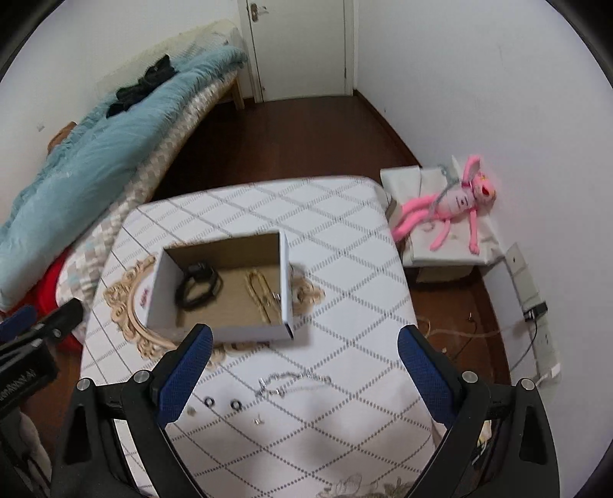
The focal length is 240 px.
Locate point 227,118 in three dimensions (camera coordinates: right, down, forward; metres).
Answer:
(-0.670, -1.233, 1.707)

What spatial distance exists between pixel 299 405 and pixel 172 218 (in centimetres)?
41.0

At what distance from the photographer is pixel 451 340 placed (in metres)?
0.655

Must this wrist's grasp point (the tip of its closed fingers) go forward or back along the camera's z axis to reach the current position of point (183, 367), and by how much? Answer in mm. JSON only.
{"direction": "back", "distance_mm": 53}

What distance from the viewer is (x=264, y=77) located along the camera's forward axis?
5.358 ft

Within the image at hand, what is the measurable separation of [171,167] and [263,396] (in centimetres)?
160.3

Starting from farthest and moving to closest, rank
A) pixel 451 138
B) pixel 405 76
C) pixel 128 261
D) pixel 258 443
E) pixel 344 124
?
pixel 344 124
pixel 405 76
pixel 451 138
pixel 128 261
pixel 258 443

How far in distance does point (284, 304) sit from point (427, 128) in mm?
1103

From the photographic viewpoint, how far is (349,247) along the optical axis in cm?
35.6

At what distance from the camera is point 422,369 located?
0.261 feet

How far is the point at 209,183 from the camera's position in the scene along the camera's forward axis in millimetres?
1191

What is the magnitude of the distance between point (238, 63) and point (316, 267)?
181.5 cm

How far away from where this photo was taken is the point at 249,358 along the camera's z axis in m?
0.275

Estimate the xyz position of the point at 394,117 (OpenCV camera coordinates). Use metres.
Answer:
(0.564, -0.896, 1.205)

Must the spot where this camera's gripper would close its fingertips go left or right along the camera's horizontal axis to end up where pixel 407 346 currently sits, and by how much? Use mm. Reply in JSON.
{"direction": "right", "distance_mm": 46}

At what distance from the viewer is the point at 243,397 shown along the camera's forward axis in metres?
0.248

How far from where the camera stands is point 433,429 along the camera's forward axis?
0.721 feet

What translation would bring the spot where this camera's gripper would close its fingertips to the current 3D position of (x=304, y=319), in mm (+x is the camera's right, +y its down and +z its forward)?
(-2, 39, 171)

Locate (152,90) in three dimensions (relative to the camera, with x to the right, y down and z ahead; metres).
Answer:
(-0.907, -1.015, 0.910)

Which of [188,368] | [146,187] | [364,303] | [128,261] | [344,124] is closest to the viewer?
[188,368]

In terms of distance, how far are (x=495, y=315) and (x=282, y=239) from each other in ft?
2.552

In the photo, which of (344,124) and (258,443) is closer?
(258,443)

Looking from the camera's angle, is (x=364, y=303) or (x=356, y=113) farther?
(x=356, y=113)

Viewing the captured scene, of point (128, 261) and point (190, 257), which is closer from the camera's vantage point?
point (190, 257)

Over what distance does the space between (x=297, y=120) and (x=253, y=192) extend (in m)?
1.435

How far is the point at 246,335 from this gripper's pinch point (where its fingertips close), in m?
0.150

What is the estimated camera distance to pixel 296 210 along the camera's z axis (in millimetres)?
405
